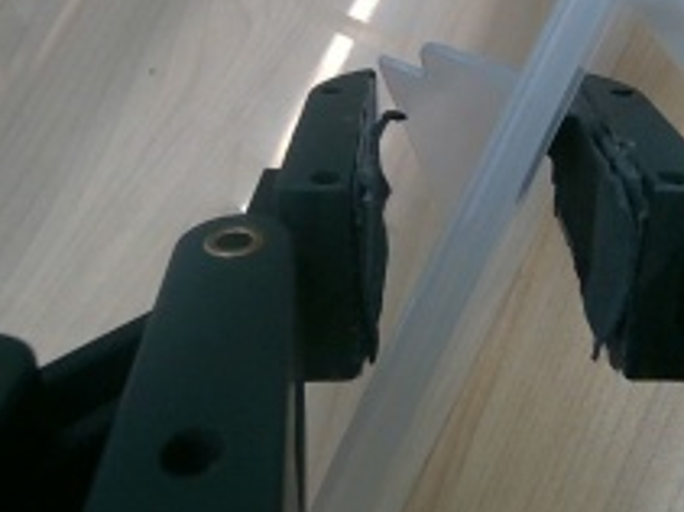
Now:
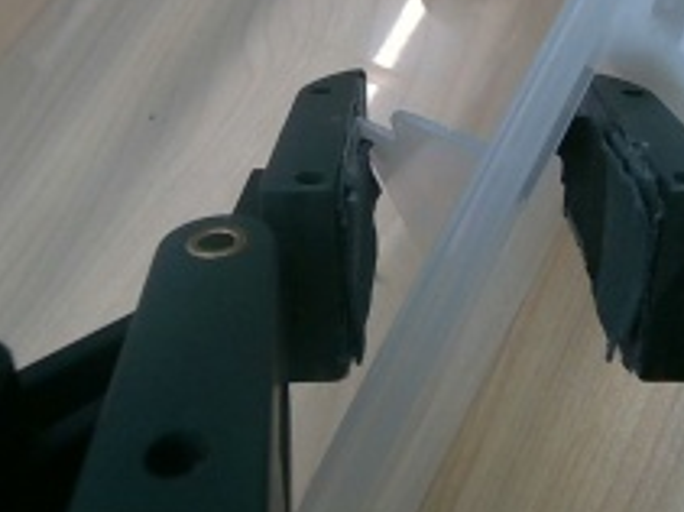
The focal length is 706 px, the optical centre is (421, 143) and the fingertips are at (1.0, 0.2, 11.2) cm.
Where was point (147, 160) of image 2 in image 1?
[148, 113]
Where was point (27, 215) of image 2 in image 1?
[29, 173]
